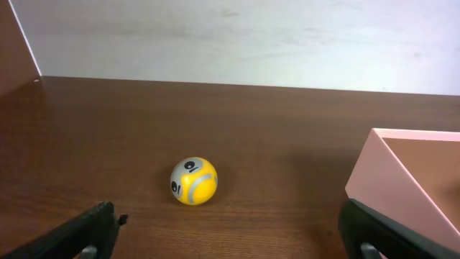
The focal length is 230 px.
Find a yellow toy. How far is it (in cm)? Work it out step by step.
Position in the image: (194, 176)
Edges: (170, 180), (217, 180)
Size in pixels = 217 - 170 = 47 px
Physical size: about 5.7 cm
Distance from the camera = focal length * physical size / size in pixels = 230 * 5.7 / 47 = 27.9 cm
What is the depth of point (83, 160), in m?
0.36
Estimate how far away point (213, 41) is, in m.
0.57
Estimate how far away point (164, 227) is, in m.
0.27
